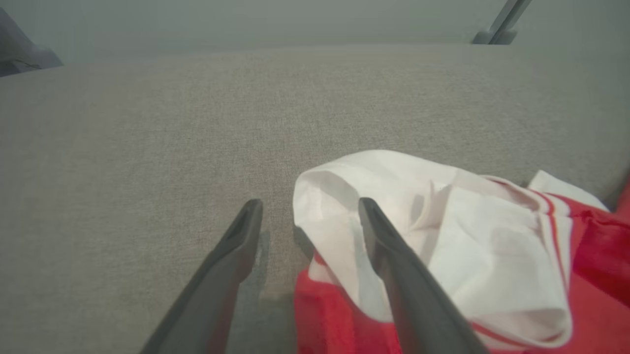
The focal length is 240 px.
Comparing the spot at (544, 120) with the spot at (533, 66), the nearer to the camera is the spot at (544, 120).
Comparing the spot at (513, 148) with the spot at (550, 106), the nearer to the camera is the spot at (513, 148).
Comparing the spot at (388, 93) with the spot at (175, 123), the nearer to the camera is the spot at (175, 123).
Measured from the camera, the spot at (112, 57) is 46cm away.
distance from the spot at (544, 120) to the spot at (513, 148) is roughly 6cm
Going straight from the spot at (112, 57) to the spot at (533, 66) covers 69cm.
